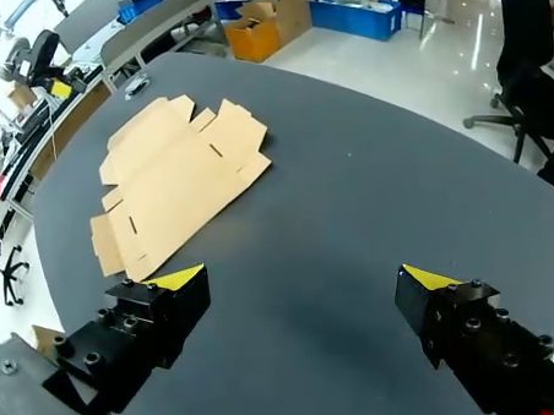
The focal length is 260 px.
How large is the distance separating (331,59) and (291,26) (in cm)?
54.6

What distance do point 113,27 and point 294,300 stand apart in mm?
2786

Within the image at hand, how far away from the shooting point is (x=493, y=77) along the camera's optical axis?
1234 millimetres

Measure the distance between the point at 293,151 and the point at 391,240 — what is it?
0.192 meters

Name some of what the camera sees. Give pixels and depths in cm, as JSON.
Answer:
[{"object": "box", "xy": [174, 181], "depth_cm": 40.8}]

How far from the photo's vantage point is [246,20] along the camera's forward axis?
5.766 feet

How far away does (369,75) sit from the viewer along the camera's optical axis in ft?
4.879

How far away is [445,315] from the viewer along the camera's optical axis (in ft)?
0.216

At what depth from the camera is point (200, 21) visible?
2242 mm

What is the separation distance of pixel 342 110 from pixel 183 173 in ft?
0.935

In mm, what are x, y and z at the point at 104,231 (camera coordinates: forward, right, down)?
(400, -319, 53)

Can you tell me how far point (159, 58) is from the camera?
707 millimetres

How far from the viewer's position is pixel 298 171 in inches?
14.14

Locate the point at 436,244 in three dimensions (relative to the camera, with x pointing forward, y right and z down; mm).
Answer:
(265, 189, 49)

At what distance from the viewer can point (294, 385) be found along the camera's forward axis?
23.6 centimetres

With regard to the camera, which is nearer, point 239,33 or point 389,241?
point 389,241

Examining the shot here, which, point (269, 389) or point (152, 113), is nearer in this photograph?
point (269, 389)

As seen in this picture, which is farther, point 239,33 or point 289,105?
point 239,33
